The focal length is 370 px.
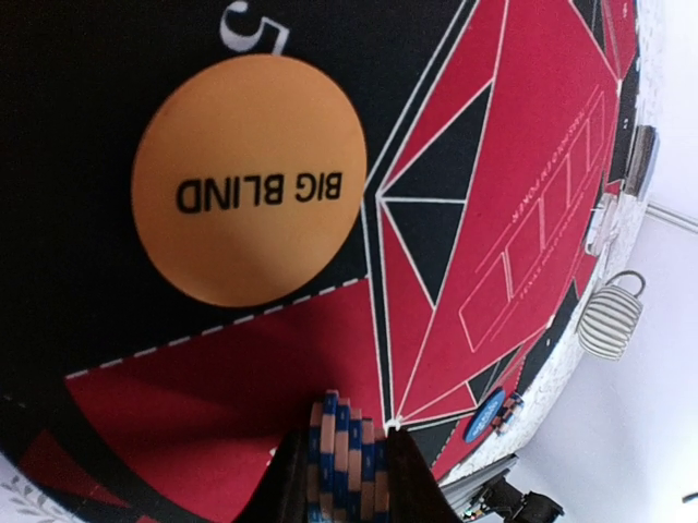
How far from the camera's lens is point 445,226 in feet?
0.38

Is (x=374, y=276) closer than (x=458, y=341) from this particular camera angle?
Yes

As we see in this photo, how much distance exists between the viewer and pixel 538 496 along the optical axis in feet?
1.71

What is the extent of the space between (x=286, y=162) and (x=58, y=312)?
0.05 meters

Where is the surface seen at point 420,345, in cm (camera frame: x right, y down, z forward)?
(2.8, 3.4, 13.7)

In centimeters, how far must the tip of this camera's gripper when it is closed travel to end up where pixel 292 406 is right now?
2.0

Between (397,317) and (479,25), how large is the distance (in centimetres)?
9.6

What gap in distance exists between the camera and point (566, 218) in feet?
0.68

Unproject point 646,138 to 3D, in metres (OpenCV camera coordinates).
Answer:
(0.340, -0.133, 0.311)

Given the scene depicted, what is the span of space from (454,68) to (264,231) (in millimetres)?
70

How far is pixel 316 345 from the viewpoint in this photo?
0.10 metres

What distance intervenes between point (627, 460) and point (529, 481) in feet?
0.81

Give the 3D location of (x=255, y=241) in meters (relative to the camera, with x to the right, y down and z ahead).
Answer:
(-0.017, -0.003, 0.070)

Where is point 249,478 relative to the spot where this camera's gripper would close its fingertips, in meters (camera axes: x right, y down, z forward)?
(-0.032, 0.020, 0.010)

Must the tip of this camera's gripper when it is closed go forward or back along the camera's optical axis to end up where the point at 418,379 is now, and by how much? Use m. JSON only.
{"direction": "forward", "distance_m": 0.055}

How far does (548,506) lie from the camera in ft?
1.64

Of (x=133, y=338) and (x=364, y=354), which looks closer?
(x=133, y=338)

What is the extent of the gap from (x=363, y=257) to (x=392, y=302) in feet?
0.08

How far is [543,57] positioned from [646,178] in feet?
1.08

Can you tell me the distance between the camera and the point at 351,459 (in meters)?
0.08

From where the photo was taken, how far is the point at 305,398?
105 millimetres

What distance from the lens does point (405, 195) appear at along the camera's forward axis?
9.8 centimetres

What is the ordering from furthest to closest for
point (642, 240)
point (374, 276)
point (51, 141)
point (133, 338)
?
point (642, 240), point (374, 276), point (133, 338), point (51, 141)

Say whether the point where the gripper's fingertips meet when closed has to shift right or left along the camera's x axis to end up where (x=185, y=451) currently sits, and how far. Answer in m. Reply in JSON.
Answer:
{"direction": "left", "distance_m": 0.042}

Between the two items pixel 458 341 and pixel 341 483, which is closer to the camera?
pixel 341 483

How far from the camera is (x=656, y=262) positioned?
721 mm

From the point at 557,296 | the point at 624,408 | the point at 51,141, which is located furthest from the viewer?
the point at 624,408
